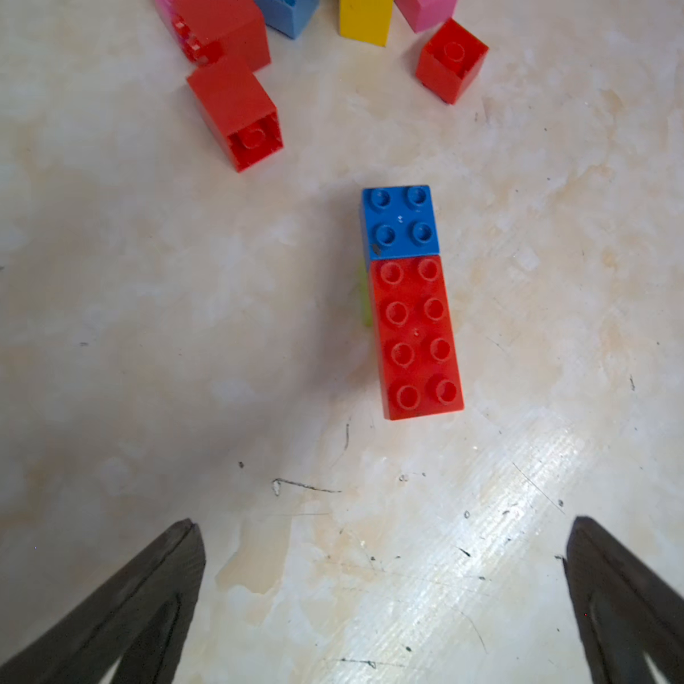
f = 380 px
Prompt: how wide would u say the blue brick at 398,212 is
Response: 0.033 m

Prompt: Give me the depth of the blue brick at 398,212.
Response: 0.172 m

